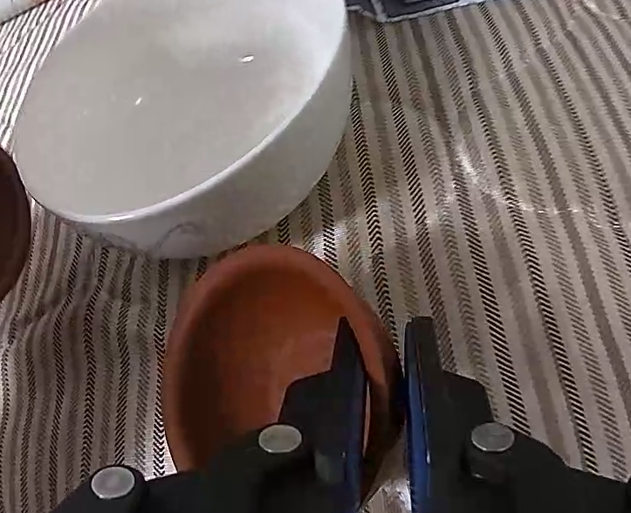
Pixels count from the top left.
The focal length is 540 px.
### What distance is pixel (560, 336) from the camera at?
Roughly 14.7 cm.

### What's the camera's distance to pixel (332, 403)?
Roughly 8.9 cm.

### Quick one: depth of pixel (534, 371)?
Roughly 14.5 cm.

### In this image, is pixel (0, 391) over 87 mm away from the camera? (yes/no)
Yes.

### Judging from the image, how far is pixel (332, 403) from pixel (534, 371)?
Roughly 8.3 cm.

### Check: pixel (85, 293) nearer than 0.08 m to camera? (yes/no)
No.

